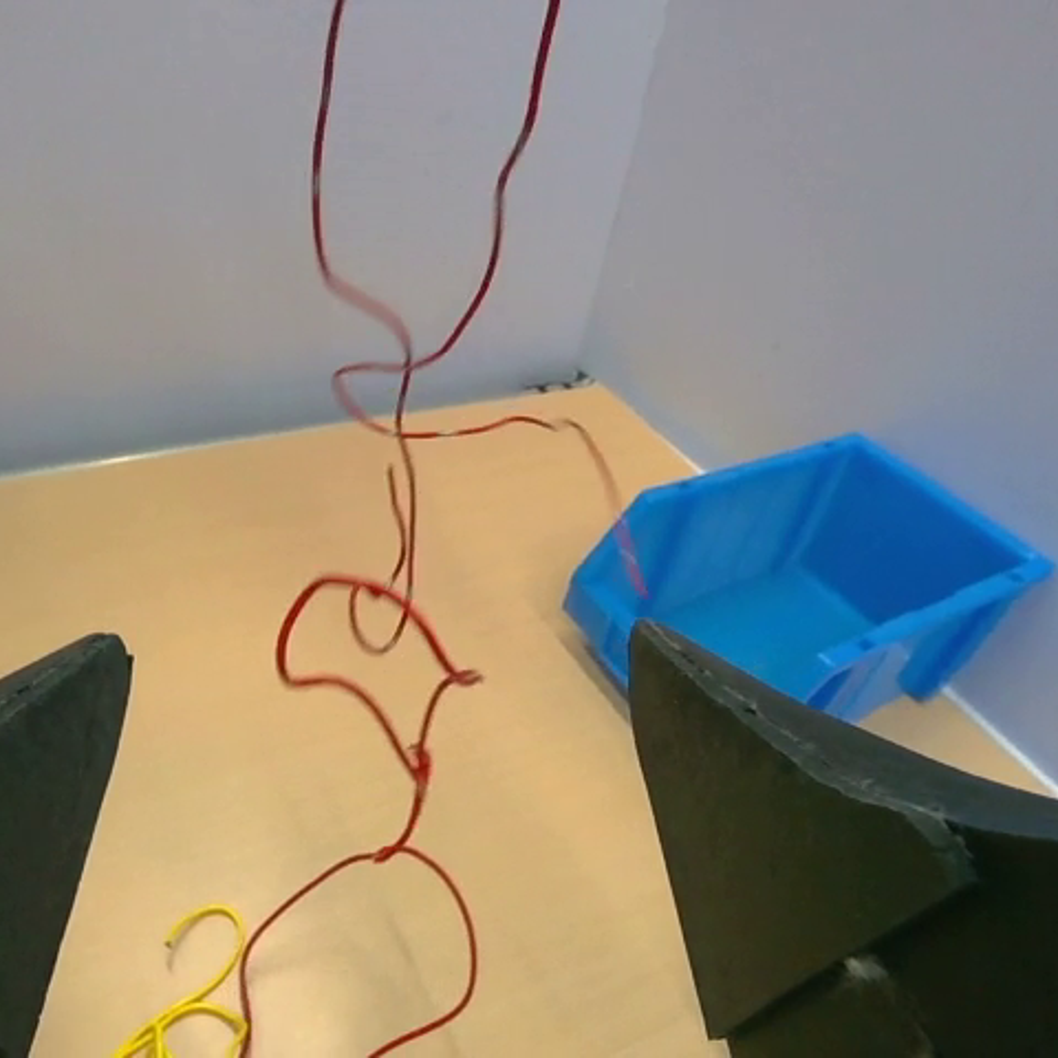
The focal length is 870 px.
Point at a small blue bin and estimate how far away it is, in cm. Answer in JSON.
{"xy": [825, 567], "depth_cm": 63.8}
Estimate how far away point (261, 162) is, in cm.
63.1
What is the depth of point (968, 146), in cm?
50.5
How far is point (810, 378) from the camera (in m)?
0.642
